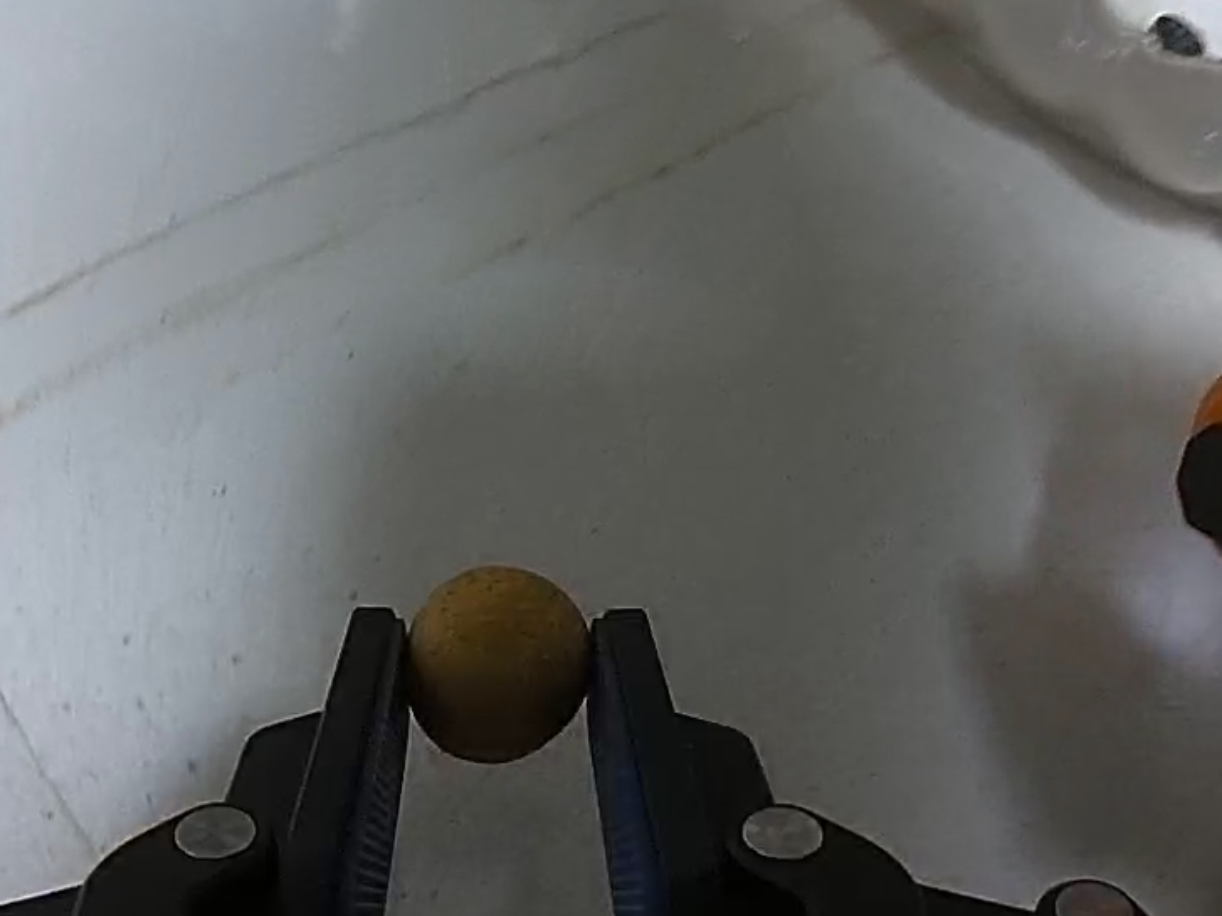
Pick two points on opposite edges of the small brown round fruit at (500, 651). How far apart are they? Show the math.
True size ≈ 2.3 cm
Opposite edges: (500, 565), (500, 763)
Size in the image = 763 − 565 = 198 px
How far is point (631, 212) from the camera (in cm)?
23.4
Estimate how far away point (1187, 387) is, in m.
0.217
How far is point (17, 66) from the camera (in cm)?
25.5
